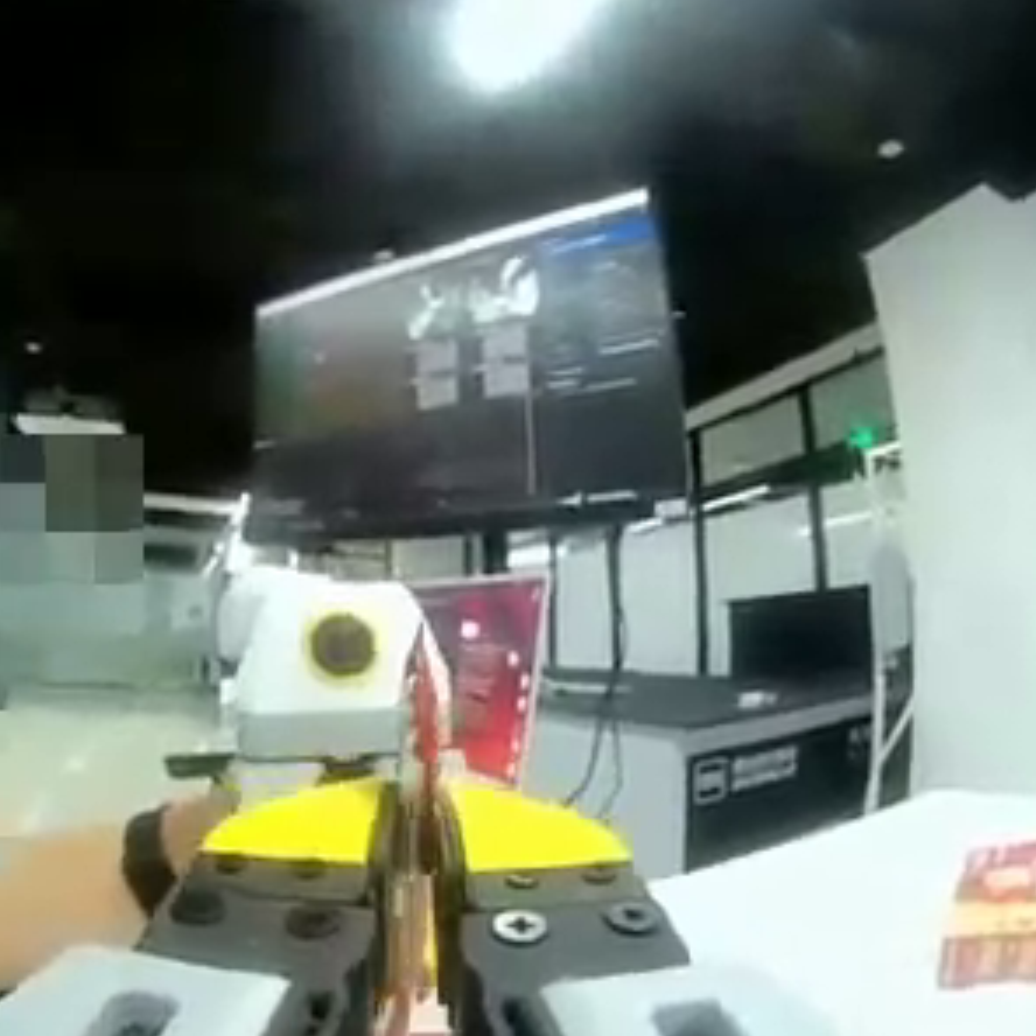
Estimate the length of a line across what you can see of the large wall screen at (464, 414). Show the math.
Real size ≈ 34.2 cm
Edge pixels: (444, 248), (479, 530)
Apparent size = √((479 − 444)² + (530 − 248)²) = 284 px
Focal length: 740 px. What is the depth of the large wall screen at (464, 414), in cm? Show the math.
Depth = focal length × real size / apparent size = 740 × 34.2 / 284 = 89.1 cm
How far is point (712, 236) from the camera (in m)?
2.889
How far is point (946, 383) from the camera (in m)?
2.286
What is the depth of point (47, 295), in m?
3.373
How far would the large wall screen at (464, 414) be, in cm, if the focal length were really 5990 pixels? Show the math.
Depth = focal length × real size / apparent size = 5990 × 34.2 / 284 = 721.3 cm
